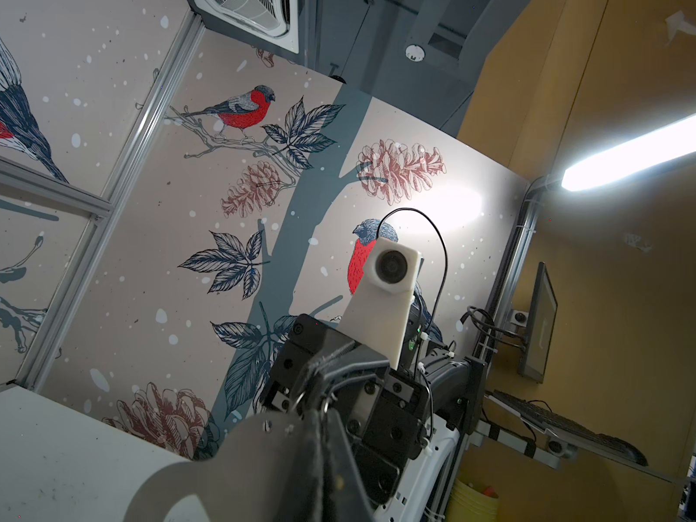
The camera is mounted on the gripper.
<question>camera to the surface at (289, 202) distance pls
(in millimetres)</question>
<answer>Approximately 740 mm.</answer>
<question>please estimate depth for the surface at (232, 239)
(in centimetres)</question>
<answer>The camera is 71.9 cm from the surface at (232, 239).</answer>
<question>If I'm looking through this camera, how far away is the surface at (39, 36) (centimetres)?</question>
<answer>Approximately 42.6 cm.</answer>
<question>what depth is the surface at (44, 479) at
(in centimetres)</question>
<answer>That's 43.9 cm.</answer>
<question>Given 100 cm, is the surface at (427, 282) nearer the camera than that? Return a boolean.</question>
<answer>True</answer>
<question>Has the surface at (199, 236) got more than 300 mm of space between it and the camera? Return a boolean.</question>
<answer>True</answer>
